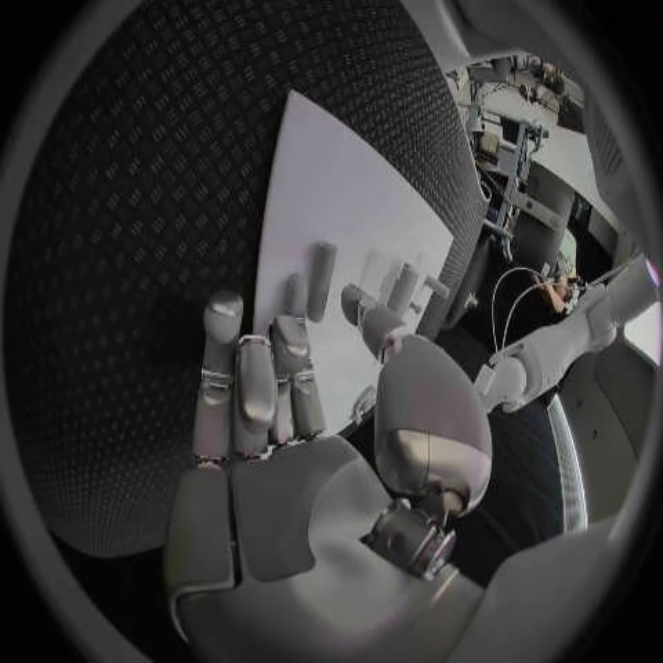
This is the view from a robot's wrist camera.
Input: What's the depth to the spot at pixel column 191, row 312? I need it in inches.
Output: Maybe 3.8 inches.
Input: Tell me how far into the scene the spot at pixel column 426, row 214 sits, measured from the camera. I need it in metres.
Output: It's roughly 0.200 metres from the lens.
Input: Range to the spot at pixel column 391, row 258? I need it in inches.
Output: 7.7 inches or so.
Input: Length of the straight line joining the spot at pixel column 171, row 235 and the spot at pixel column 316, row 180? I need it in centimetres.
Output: Looks like 8.9 centimetres.
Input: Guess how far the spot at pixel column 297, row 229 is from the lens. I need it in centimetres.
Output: Approximately 11.3 centimetres.
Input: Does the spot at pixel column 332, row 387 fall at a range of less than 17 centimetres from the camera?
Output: no
